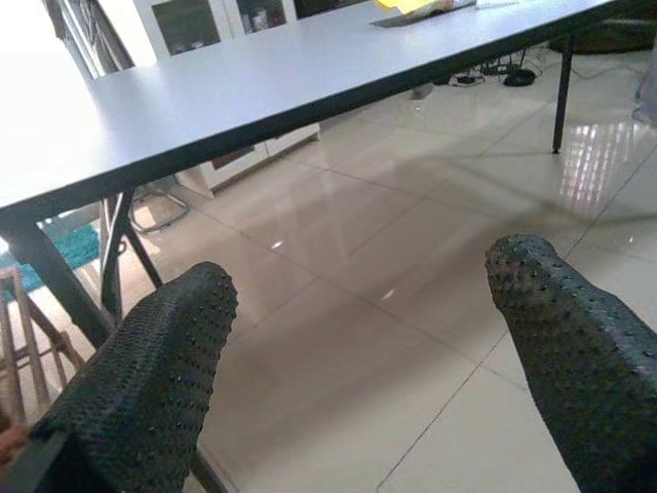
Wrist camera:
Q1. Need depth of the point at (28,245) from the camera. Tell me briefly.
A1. 38.9 cm.

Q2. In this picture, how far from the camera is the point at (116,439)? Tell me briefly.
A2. Approximately 5.5 cm.

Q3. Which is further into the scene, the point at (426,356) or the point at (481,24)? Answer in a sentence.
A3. The point at (426,356) is further.

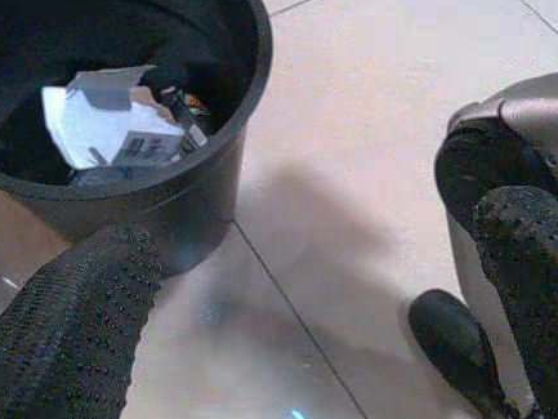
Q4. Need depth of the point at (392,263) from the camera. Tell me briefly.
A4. 59.4 cm.

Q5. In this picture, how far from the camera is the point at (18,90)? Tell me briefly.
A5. Approximately 45.9 cm.

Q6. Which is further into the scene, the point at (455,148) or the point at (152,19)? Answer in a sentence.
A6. The point at (152,19) is further.

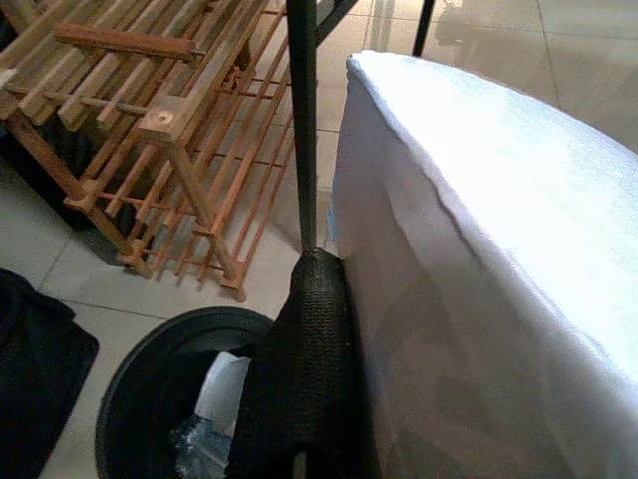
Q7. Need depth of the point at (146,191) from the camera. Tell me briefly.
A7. 67.1 cm.

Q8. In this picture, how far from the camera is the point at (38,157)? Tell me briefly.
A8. Approximately 47.5 cm.

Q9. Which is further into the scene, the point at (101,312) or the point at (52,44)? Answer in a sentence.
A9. The point at (101,312) is further.

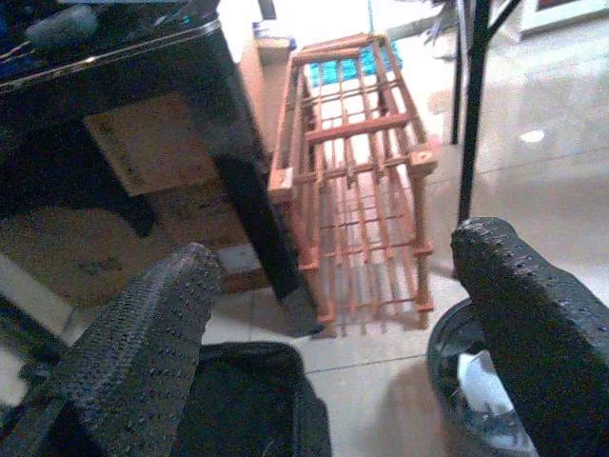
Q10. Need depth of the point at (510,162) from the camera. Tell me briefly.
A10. 109.8 cm.

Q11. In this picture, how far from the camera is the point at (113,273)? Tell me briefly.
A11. Approximately 93.3 cm.

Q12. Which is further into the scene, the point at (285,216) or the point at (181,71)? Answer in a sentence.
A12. The point at (285,216) is further.

